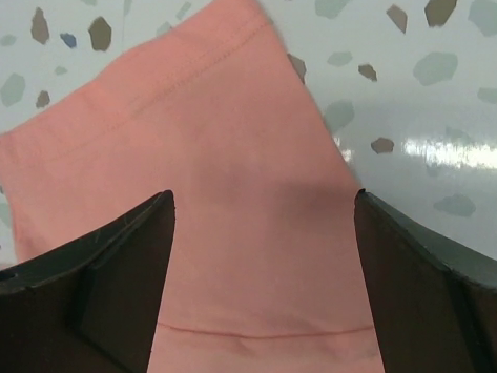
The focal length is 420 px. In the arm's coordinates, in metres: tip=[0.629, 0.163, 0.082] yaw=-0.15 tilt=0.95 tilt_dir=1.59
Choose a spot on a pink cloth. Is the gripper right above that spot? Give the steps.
Pink cloth: pixel (203, 114)
Where the gripper would land: (290, 194)
Error right in the image ≈ -0.046 m
Error up in the image ≈ 0.041 m
Image right, in the arm's axes = (cos(yaw), sin(yaw)) = (cos(-0.15), sin(-0.15)) = (0.989, -0.149)
Image up, in the arm's axes = (-sin(yaw), cos(yaw)) = (0.149, 0.989)
Move = error right · image right + error up · image up = -0.046 · (0.989, -0.149) + 0.041 · (0.149, 0.989) = (-0.039, 0.047) m
Goal = tip + move = (0.629, 0.163) + (-0.039, 0.047) = (0.590, 0.210) m
Length of the move = √((-0.039)² + 0.047²) = 0.061 m
Lined up (within 0.02 m)? 0.061 ≥ 0.02, so no
